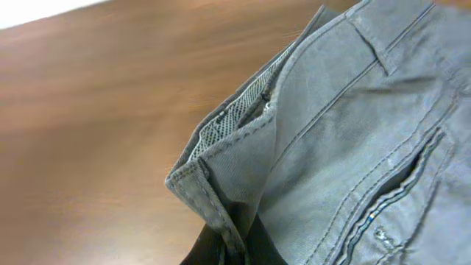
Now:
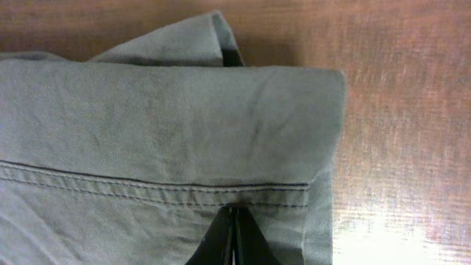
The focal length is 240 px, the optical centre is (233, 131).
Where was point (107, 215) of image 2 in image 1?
out of view
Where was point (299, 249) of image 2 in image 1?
out of view
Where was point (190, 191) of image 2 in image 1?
out of view
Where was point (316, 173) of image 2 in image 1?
out of view
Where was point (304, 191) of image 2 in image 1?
out of view
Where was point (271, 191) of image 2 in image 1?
out of view
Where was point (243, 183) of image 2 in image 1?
out of view
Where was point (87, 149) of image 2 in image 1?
out of view
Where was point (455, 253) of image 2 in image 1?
out of view
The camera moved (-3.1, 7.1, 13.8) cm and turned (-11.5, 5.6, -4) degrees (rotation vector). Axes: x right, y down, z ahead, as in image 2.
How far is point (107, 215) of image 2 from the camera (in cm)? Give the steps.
In image 1: out of view, so can't triangulate
Estimated depth ≈ 11.5 cm
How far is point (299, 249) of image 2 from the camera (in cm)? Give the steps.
In image 1: out of view, so can't triangulate
Estimated depth ≈ 10.2 cm
